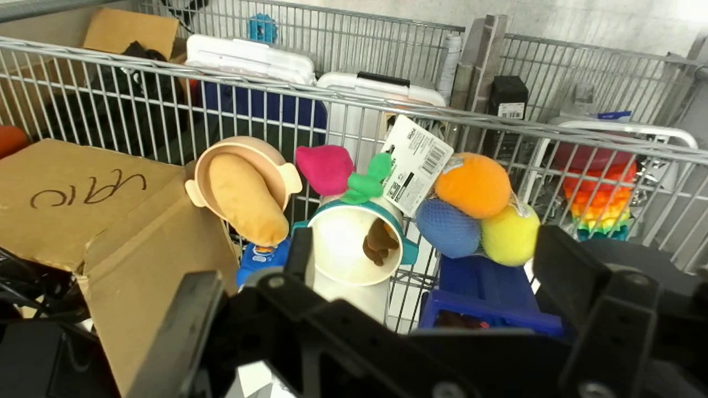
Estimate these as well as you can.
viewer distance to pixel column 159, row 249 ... 48.1 cm
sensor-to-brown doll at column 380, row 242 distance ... 53.3 cm
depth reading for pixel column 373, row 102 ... 48.3 cm
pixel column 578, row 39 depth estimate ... 101.1 cm
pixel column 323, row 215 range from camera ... 52.0 cm
